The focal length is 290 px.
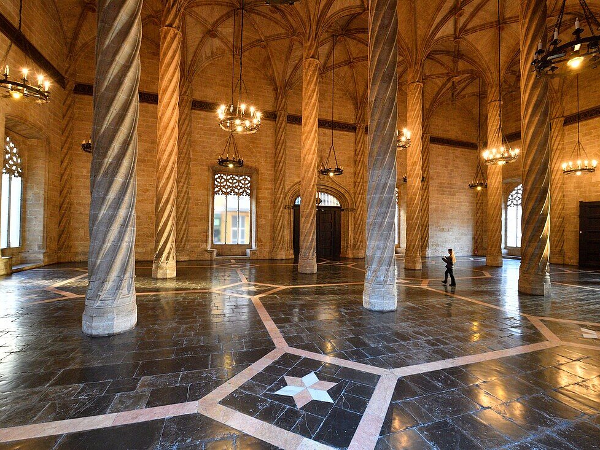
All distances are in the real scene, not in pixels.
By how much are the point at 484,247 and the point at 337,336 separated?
20598 mm

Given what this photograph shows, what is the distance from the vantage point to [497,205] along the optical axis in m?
14.2

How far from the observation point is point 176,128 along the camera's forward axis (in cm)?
959

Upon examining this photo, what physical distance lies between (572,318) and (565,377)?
320cm

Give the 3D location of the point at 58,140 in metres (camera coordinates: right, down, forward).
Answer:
(-10.40, -3.65, 12.94)

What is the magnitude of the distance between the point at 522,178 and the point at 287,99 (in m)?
12.9

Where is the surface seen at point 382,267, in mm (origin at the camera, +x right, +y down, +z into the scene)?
(1766, 920, 6211)

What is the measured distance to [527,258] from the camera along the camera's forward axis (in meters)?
7.85

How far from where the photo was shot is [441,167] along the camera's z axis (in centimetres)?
2042

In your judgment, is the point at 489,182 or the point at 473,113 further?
the point at 473,113

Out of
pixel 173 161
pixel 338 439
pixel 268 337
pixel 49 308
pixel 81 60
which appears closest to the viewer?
pixel 338 439

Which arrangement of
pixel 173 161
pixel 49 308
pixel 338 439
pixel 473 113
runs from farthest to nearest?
1. pixel 473 113
2. pixel 173 161
3. pixel 49 308
4. pixel 338 439

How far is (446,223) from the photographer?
66.6 feet

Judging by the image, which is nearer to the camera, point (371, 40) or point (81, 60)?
point (371, 40)

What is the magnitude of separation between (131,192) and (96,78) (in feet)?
6.09

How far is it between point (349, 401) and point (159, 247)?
27.0 feet

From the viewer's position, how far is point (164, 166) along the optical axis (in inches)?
370

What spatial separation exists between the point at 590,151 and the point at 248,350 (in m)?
20.1

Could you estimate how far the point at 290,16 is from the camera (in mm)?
13262

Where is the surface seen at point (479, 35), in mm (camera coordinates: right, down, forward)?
(9089, -9526, 14537)

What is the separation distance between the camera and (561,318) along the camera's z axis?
5.63 m

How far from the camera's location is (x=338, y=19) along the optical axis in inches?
586

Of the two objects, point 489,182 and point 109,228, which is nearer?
point 109,228
